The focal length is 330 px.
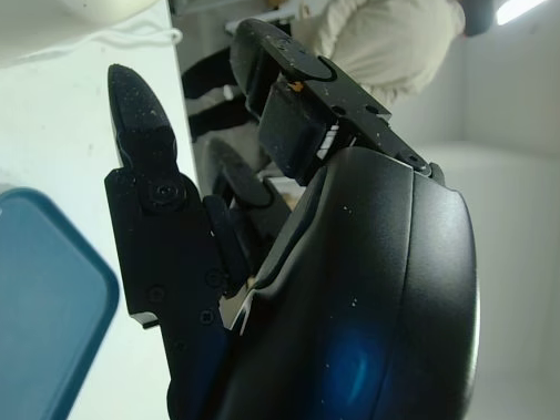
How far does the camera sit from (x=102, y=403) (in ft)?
1.037

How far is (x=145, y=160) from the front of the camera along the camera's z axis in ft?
0.265

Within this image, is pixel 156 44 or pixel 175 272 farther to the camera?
pixel 156 44

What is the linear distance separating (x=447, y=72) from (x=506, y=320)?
267.4 centimetres

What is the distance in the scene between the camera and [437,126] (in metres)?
4.076

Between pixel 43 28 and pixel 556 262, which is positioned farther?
pixel 556 262

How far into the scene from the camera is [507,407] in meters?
3.412

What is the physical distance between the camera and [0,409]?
21.0 cm

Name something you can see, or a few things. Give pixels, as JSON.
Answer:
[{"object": "person", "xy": [383, 41]}]

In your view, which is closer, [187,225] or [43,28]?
[187,225]

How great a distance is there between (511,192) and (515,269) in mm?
757

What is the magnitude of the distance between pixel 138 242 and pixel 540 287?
14.237 ft

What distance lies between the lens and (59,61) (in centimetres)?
28.8

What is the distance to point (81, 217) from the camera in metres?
0.303

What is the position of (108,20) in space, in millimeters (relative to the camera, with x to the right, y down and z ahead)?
(-68, -76, 128)

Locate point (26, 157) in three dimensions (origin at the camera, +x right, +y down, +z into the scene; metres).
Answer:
(-0.204, -0.042, 0.246)

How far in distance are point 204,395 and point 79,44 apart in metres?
0.370

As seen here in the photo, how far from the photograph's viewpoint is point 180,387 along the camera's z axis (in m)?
0.063
